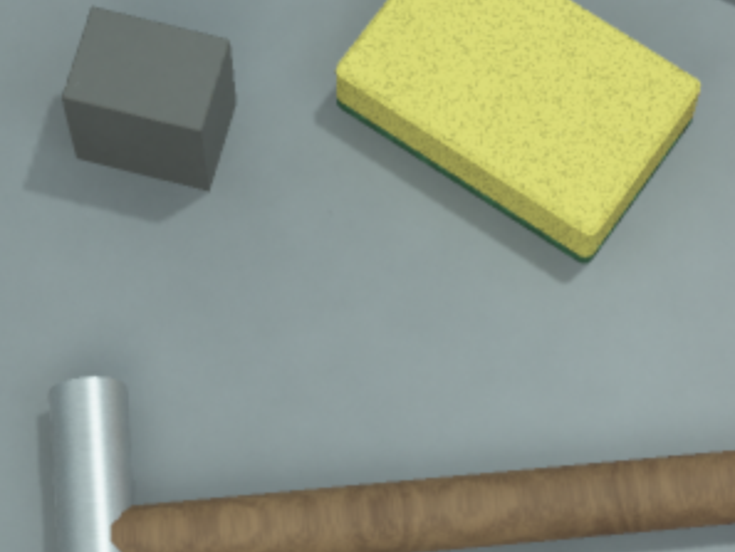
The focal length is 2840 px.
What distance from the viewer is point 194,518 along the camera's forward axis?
940 millimetres

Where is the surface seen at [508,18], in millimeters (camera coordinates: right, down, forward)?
(50, -90, 999)

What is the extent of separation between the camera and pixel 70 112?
974mm

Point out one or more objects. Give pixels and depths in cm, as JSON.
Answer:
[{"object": "block", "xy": [149, 97], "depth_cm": 96.2}, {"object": "hammer", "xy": [441, 513], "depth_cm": 94.1}]

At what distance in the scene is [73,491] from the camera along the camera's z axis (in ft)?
3.098

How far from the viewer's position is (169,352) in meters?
0.988

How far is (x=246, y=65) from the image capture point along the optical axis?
102.6cm

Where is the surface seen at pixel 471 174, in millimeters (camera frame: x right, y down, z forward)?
(36, -35, 992)

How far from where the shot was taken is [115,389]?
959mm

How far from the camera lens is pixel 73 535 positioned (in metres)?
0.939

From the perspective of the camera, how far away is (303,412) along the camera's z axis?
3.215 ft
